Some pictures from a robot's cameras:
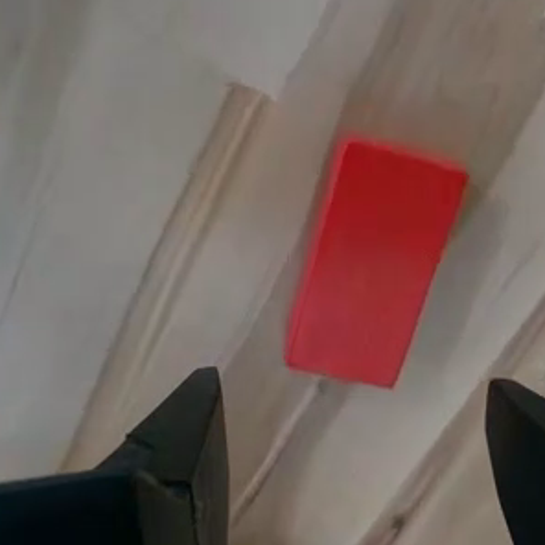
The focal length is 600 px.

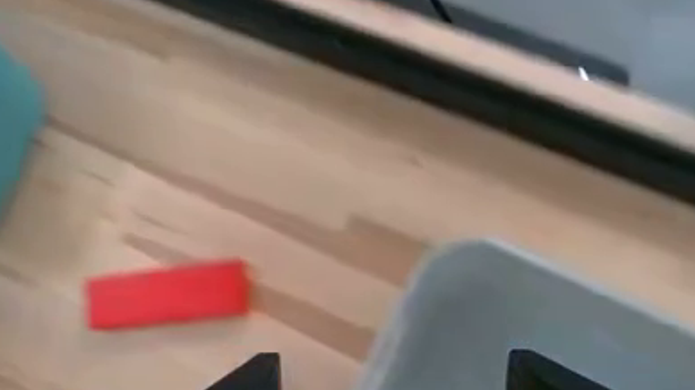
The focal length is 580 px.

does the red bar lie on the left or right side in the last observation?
Left.

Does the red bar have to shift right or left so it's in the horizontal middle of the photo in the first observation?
Left.

